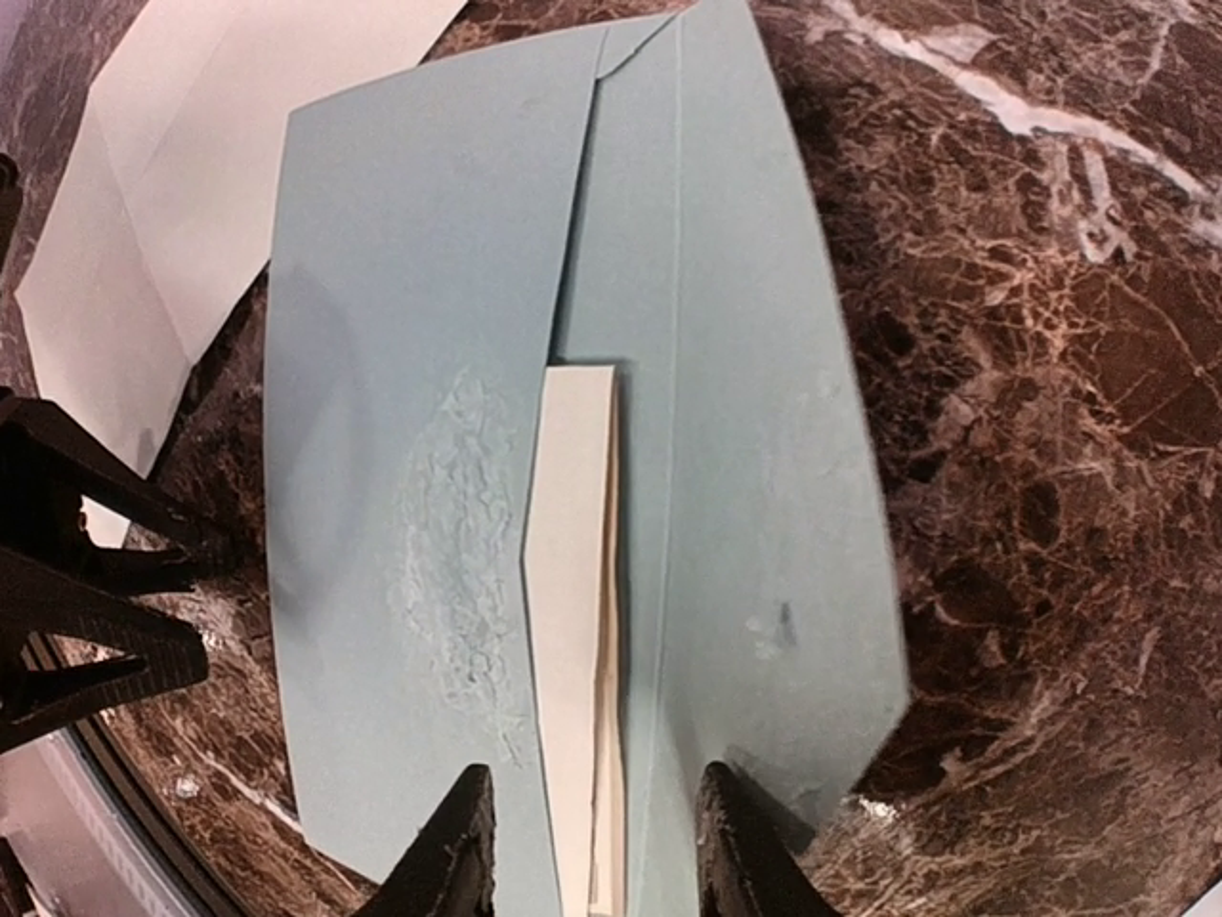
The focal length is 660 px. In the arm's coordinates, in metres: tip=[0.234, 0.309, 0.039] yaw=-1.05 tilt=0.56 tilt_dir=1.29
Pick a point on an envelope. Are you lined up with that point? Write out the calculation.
Envelope: pixel (583, 195)
Where the gripper would land: (654, 720)
Offset right in the picture ≈ -0.014 m
Offset up in the picture ≈ 0.102 m
Picture right, in the arm's axes = (cos(yaw), sin(yaw)) = (cos(-1.05), sin(-1.05)) = (0.498, -0.867)
Picture up, in the arm's axes = (-sin(yaw), cos(yaw)) = (0.867, 0.498)
Move = offset right · picture right + offset up · picture up = -0.014 · (0.498, -0.867) + 0.102 · (0.867, 0.498) = (0.081, 0.063) m
New position = tip + move = (0.234, 0.309) + (0.081, 0.063) = (0.315, 0.372) m
Length of the move = √(0.081² + 0.063²) = 0.103 m
Lined up (within 0.02 m)? 0.103 ≥ 0.02, so no
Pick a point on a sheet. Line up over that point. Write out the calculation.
Sheet: pixel (155, 243)
Where the gripper would land: (654, 720)
Offset right in the picture ≈ -0.178 m
Offset up in the picture ≈ 0.123 m
Picture right, in the arm's axes = (cos(yaw), sin(yaw)) = (cos(-1.05), sin(-1.05)) = (0.498, -0.867)
Picture up, in the arm's axes = (-sin(yaw), cos(yaw)) = (0.867, 0.498)
Move = offset right · picture right + offset up · picture up = -0.178 · (0.498, -0.867) + 0.123 · (0.867, 0.498) = (0.018, 0.216) m
New position = tip + move = (0.234, 0.309) + (0.018, 0.216) = (0.252, 0.525) m
Length of the move = √(0.018² + 0.216²) = 0.217 m
Lined up before the move (within 0.02 m)? 0.217 ≥ 0.02, so no
